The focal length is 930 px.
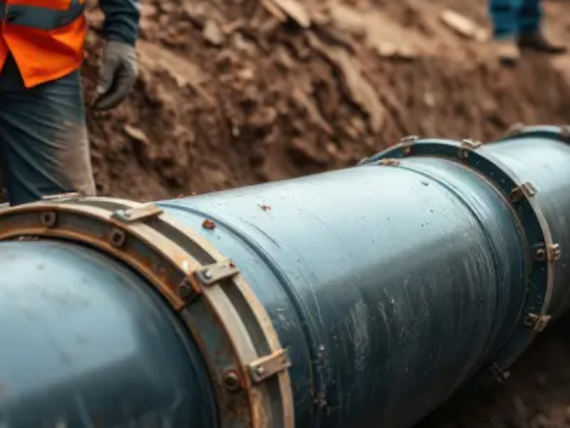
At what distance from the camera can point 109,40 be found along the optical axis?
3669 millimetres

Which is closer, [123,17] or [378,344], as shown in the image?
[378,344]

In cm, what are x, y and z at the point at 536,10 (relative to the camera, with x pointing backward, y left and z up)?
(-813, -223, 180)

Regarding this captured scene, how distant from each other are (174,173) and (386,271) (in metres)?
2.24

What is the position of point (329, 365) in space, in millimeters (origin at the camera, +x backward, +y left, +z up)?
(-1977, -96, -326)

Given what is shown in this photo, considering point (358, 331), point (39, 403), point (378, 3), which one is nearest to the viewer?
point (39, 403)

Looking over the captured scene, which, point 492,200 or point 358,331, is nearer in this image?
point 358,331

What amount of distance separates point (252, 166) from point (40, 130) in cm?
160

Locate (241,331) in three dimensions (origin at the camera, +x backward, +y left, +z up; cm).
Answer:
(-176, 8, -22)

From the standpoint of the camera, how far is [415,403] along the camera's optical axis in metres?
2.44

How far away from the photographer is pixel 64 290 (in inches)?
65.5

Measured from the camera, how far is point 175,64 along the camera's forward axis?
4.79 m

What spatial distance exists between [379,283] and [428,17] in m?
6.45

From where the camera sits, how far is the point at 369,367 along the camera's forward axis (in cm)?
210

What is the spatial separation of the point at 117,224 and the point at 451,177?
1404 millimetres

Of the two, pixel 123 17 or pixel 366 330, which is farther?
pixel 123 17

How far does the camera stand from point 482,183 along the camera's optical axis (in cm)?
310

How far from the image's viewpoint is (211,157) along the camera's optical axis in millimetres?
4598

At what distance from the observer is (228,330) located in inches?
68.5

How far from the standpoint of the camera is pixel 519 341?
121 inches

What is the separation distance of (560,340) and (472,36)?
425 centimetres

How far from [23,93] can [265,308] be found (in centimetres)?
174

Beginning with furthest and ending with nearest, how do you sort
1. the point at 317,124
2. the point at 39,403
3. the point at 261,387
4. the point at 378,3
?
1. the point at 378,3
2. the point at 317,124
3. the point at 261,387
4. the point at 39,403
